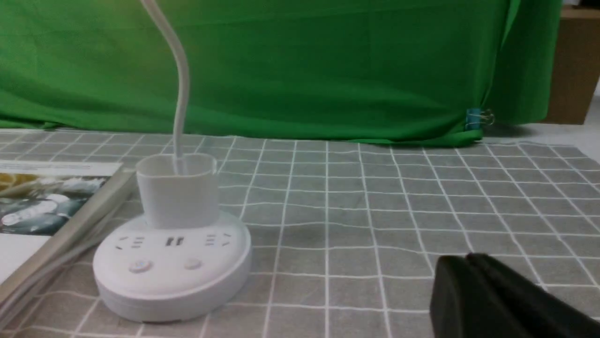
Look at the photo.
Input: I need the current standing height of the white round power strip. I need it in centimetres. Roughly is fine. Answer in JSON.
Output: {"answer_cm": 3}
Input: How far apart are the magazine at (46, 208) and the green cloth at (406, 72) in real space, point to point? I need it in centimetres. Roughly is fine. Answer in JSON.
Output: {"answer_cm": 51}
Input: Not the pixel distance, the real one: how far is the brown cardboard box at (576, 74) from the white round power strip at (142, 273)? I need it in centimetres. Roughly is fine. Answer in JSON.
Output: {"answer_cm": 76}
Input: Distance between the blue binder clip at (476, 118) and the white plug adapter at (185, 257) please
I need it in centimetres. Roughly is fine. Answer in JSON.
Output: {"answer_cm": 51}
